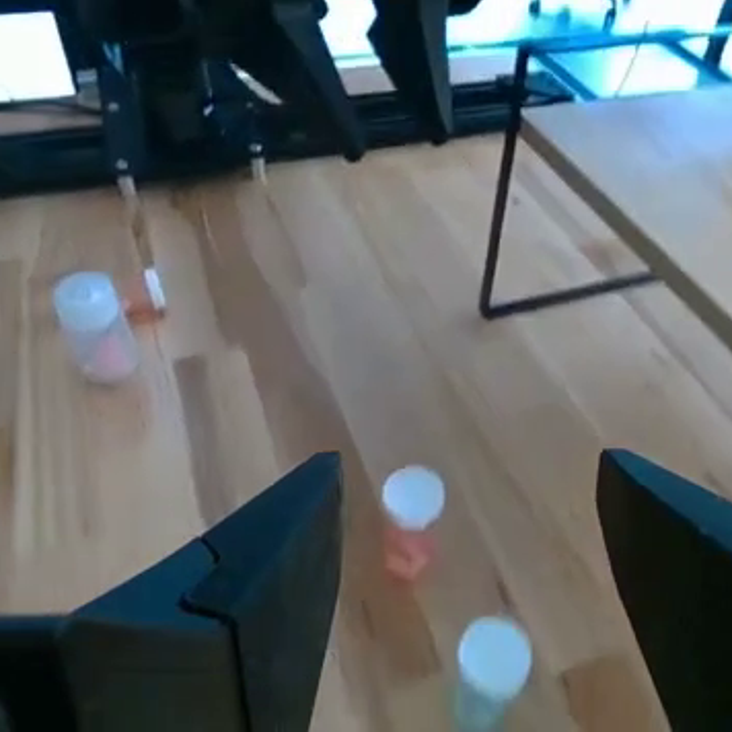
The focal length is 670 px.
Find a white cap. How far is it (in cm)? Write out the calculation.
Location: (412, 488)
Edge pixels: (413, 465), (413, 529)
Size in the image = 529 - 465 = 64 px
True size: about 2.8 cm
Distance = focal length * true size / size in the image = 670 * 2.8 / 64 = 29.3 cm
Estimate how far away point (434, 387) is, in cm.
41.2
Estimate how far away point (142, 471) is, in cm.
35.7
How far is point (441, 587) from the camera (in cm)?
32.1
